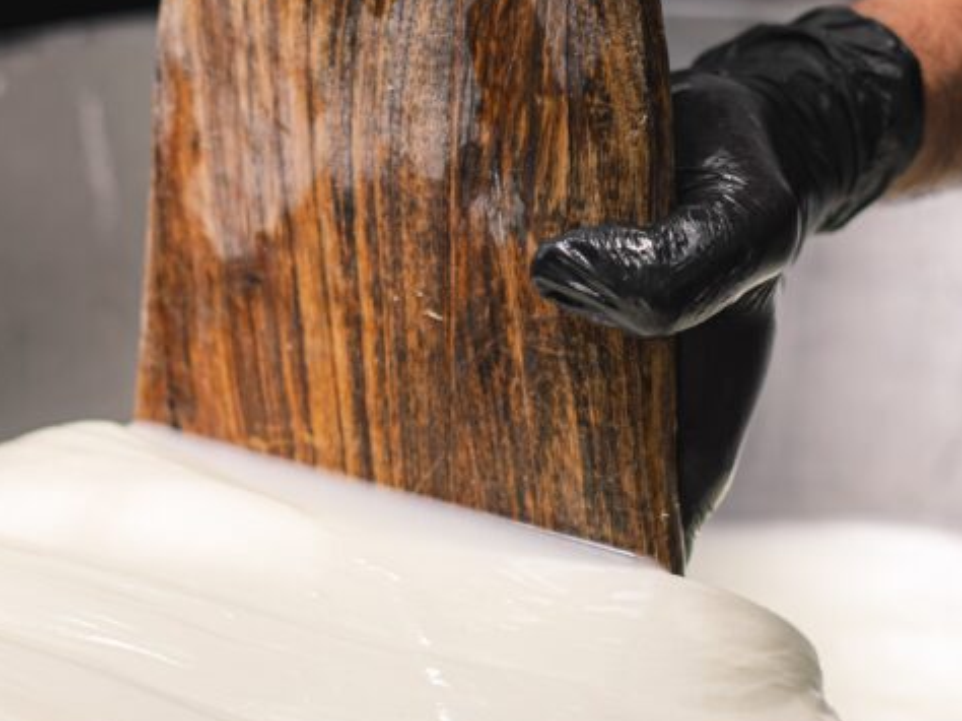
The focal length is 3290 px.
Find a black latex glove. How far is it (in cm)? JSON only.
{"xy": [747, 216], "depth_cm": 96.8}
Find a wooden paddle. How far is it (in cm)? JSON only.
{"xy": [408, 106], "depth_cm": 100.0}
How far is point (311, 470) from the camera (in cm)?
105.0
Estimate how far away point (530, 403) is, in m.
1.001
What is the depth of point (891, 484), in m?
1.346
